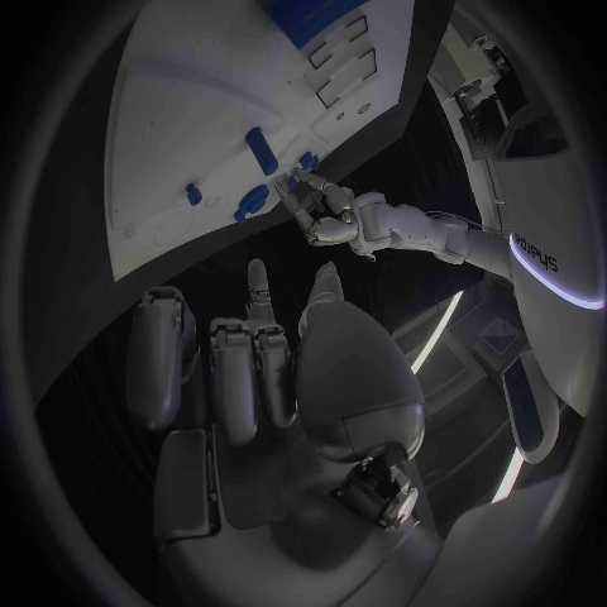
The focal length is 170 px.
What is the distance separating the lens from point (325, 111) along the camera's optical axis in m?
0.184

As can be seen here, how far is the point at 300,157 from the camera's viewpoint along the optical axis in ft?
0.899

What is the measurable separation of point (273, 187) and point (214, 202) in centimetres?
15.7

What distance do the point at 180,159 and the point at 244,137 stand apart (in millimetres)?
66

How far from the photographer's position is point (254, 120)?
0.121 meters

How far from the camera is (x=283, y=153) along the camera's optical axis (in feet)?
0.753

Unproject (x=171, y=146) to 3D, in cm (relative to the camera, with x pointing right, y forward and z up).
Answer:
(-9.3, 8.4, 9.2)

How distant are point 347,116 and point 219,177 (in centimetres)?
22.7

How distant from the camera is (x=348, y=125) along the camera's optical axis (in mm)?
251

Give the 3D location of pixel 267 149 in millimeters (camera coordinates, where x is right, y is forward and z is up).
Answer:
(-30, 139, 119)

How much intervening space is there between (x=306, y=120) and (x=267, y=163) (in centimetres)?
10.9

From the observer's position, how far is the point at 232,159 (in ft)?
0.506

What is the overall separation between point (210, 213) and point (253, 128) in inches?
6.11

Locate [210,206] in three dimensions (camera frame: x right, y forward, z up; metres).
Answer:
(-0.136, 0.229, 0.119)

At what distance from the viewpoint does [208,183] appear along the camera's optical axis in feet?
0.532

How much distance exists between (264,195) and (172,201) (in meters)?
0.200

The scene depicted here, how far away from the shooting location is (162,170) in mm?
94

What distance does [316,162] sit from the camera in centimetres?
30.7
